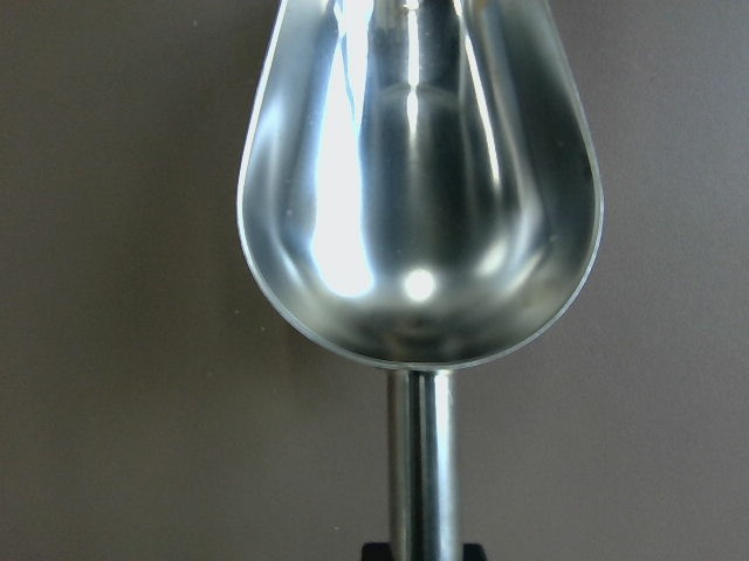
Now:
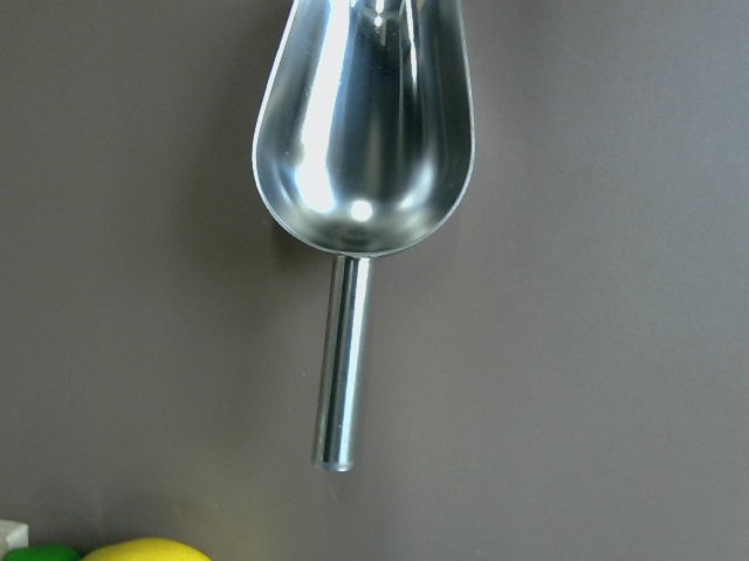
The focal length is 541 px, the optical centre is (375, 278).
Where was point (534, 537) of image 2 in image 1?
out of view
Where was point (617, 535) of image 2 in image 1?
out of view
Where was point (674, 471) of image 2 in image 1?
out of view
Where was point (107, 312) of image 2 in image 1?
[45, 444]
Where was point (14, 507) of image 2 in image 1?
out of view
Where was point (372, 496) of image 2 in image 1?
out of view
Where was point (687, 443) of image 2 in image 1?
out of view
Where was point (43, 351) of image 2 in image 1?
out of view
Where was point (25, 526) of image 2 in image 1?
out of view
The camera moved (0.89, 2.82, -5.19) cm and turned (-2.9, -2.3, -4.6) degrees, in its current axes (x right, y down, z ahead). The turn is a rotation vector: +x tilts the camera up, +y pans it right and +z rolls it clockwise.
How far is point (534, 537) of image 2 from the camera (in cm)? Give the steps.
Same point in image 1: out of view, so can't triangulate
Estimated depth ≈ 26.9 cm
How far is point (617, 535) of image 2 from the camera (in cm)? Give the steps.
Same point in image 1: out of view, so can't triangulate
Estimated depth ≈ 26.5 cm
